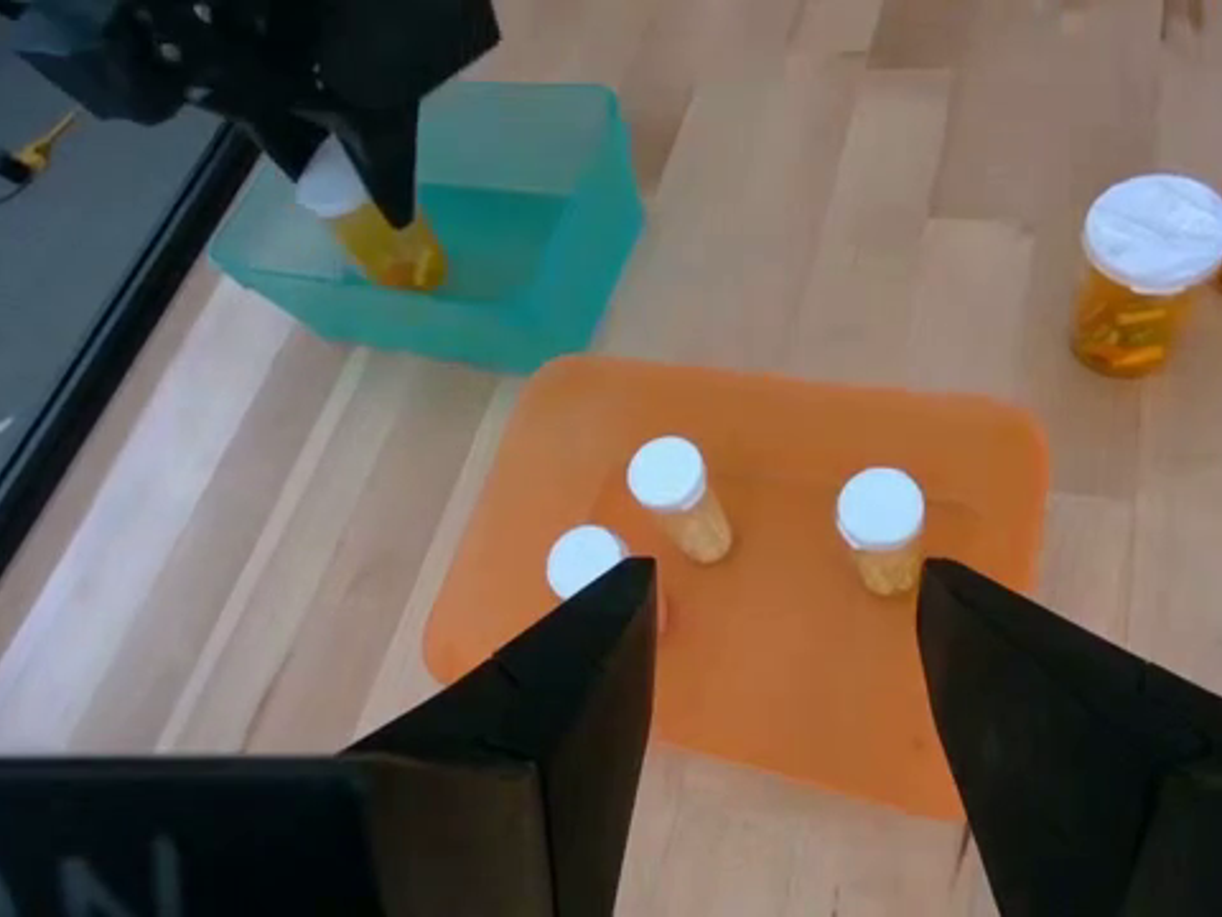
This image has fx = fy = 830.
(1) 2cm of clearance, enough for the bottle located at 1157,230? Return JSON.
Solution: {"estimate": false}
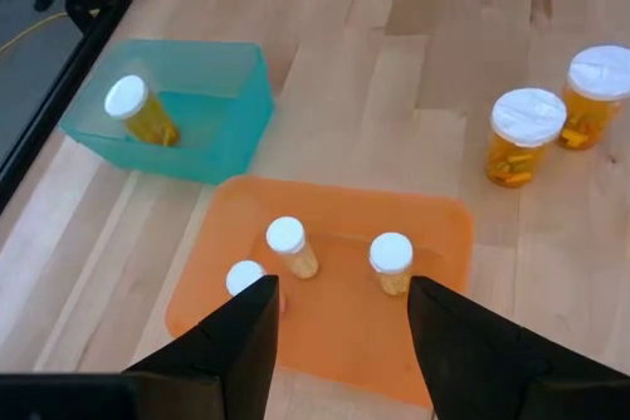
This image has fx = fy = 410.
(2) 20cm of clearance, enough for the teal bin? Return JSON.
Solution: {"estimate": true}
